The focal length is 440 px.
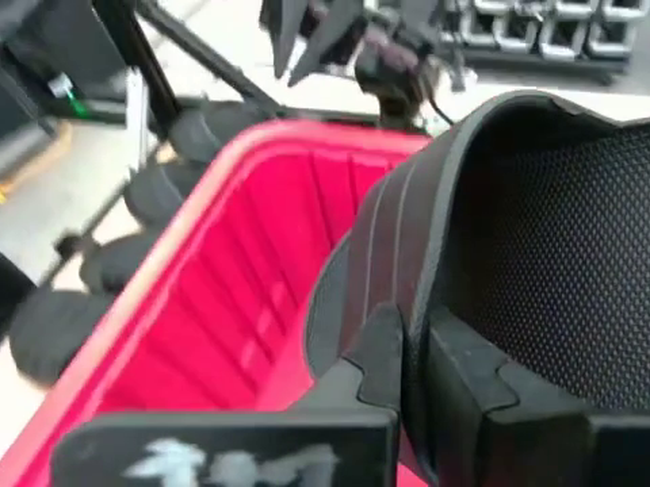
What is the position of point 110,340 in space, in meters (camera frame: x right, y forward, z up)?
(-0.118, 0.252, -0.054)

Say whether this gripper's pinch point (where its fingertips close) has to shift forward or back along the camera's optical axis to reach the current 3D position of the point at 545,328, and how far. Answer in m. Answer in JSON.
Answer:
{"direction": "forward", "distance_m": 0.029}

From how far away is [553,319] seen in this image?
136 millimetres

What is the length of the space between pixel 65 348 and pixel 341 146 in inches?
12.94

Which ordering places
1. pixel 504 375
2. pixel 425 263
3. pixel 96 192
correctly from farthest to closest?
pixel 96 192 → pixel 425 263 → pixel 504 375

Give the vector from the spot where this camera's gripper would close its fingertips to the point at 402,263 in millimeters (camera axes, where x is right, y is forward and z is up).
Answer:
(-2, -3, 14)

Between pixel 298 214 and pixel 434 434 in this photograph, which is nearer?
pixel 434 434

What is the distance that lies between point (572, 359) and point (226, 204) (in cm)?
24.5

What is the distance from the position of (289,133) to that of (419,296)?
272 mm

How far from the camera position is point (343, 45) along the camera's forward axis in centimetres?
33.2

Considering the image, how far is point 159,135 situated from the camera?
69.2 centimetres

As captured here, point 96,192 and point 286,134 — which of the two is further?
point 96,192

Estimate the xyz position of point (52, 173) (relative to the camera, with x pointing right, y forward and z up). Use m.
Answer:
(-1.281, 2.177, 0.329)

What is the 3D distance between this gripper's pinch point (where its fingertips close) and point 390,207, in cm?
3.4

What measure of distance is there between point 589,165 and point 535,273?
0.039 m

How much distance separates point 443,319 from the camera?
90 mm

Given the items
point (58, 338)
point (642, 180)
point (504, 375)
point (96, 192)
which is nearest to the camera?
point (504, 375)

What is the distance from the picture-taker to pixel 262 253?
367 millimetres

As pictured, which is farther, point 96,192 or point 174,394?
point 96,192

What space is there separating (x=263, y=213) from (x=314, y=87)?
1.425ft

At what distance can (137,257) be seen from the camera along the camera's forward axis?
1.624 feet

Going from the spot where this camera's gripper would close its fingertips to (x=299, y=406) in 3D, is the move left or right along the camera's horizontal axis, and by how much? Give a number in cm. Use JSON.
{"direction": "left", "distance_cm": 2.4}

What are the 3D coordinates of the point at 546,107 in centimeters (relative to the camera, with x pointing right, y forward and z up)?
(6.2, 11.7, 3.8)

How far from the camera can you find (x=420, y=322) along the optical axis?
8.9 cm

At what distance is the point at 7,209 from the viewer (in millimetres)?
2063

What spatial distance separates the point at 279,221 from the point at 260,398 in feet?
0.557

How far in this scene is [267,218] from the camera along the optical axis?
360mm
